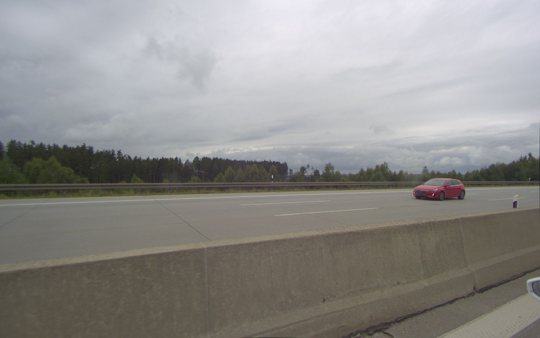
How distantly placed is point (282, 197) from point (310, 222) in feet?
25.5

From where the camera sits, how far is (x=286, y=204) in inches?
545

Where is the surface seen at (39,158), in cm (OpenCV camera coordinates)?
(-3978, -204, 4733)

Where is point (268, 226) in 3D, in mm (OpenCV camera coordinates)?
(-119, 1661, 8644)

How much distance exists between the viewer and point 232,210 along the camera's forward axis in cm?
1182

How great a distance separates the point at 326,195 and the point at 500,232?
14512mm

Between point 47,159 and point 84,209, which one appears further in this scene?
point 47,159

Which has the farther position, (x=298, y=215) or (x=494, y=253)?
(x=298, y=215)

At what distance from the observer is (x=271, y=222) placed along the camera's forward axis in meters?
9.25

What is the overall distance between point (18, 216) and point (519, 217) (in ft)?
44.8

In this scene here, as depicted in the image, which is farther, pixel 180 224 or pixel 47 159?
pixel 47 159

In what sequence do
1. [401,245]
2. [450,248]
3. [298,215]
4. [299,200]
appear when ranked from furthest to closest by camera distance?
[299,200], [298,215], [450,248], [401,245]

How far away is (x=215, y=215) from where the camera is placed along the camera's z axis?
34.5 ft

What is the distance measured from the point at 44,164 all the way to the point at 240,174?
42.9 metres

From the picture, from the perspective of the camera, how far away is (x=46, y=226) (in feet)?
26.2

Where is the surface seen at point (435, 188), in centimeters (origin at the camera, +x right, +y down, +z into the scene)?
(1180, 118, 1998)

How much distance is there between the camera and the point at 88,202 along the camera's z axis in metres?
13.2

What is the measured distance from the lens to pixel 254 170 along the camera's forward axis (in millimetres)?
79742

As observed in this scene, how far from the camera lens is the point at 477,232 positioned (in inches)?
154

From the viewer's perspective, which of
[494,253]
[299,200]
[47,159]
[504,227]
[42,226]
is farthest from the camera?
[47,159]

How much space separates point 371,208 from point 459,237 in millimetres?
9930

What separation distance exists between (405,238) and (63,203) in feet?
48.2

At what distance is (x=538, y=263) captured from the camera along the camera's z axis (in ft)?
15.1
